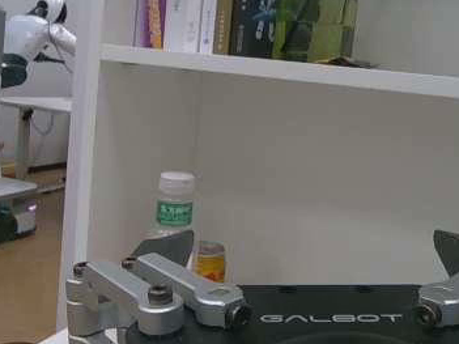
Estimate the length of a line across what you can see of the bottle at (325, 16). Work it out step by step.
True size ≈ 9.6 cm
Opposite edges: (276, 12), (354, 19)
Size in pixels = √((354 - 276)² + (19 - 12)²) = 78 px
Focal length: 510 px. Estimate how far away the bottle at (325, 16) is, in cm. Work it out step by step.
Depth = focal length · true size / size in pixels = 510 · 9.6 / 78 = 62.8 cm
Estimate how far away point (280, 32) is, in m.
0.632
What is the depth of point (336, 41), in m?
0.610
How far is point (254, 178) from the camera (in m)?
0.793
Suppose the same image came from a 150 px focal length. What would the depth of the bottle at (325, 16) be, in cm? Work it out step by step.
Depth = focal length · true size / size in pixels = 150 · 9.6 / 78 = 18.5 cm
